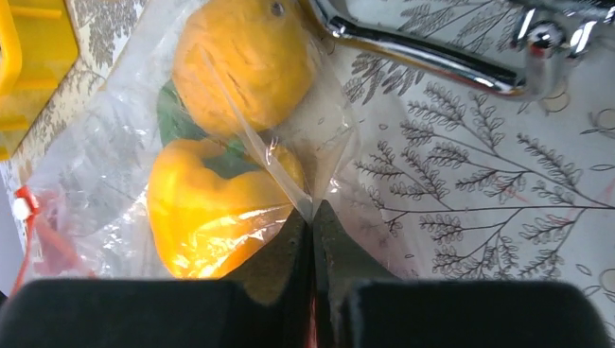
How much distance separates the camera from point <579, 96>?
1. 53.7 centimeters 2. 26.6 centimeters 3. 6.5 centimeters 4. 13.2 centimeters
4
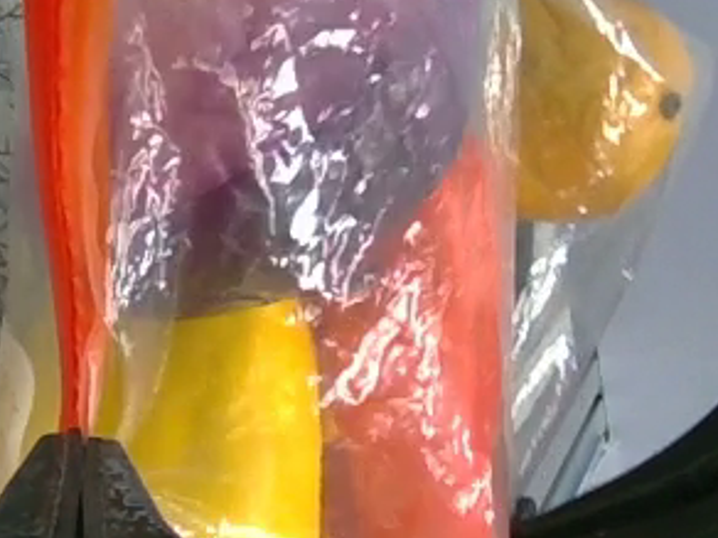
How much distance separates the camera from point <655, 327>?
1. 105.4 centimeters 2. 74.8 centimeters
2
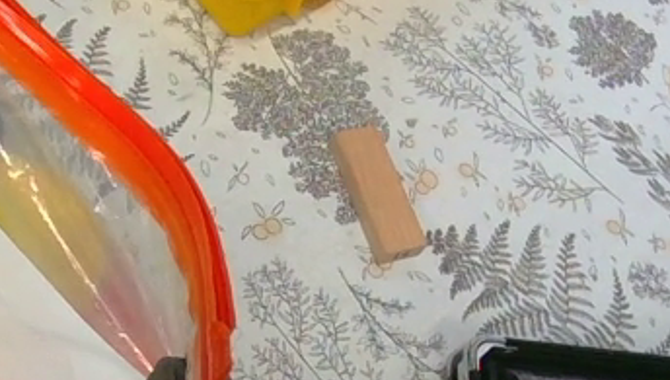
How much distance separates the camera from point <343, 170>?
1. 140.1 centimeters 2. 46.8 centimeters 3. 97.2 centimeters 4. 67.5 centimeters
2
